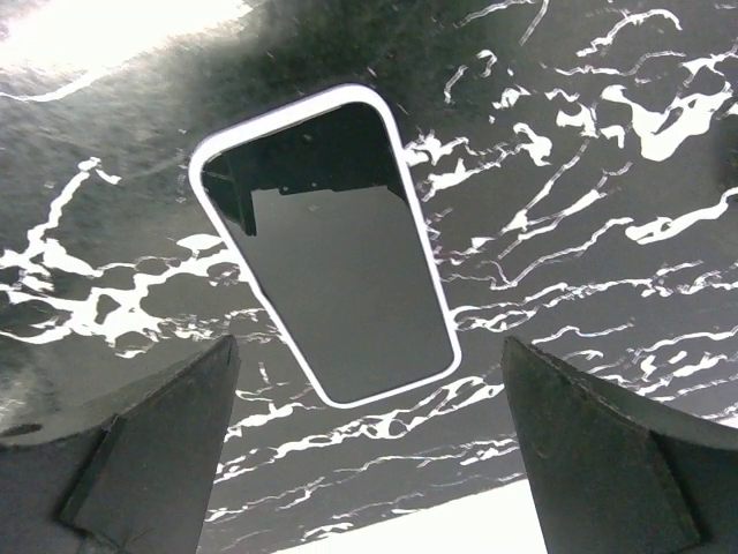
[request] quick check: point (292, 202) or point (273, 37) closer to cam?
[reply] Point (273, 37).
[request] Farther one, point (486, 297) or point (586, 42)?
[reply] Point (486, 297).
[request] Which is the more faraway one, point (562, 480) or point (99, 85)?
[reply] Point (99, 85).
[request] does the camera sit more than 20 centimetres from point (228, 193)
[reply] No.
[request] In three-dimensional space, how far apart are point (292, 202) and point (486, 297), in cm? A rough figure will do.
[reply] 11 centimetres.
